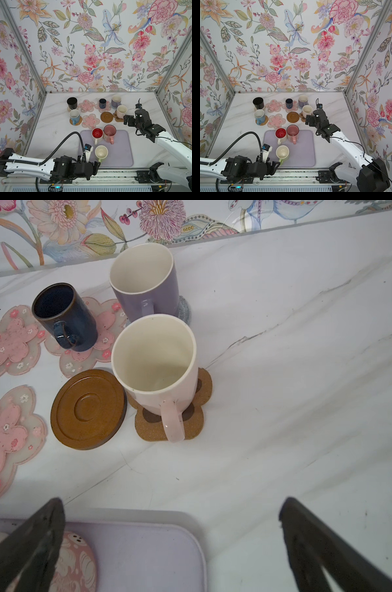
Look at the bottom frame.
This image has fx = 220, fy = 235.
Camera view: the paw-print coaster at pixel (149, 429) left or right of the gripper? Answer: From what I can see, left.
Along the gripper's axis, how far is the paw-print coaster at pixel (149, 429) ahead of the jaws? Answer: 167 millimeters along the approach axis.
